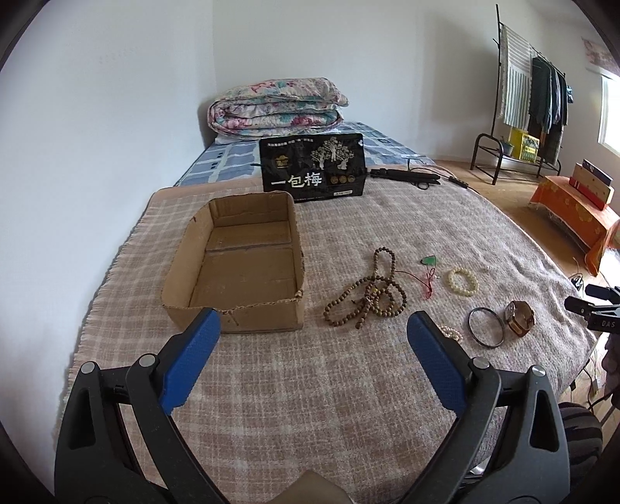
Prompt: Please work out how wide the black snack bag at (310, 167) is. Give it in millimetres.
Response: 145 millimeters

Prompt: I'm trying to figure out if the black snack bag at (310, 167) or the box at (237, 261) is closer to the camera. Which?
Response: The box

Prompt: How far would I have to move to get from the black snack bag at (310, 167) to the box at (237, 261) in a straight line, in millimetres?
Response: 264 millimeters

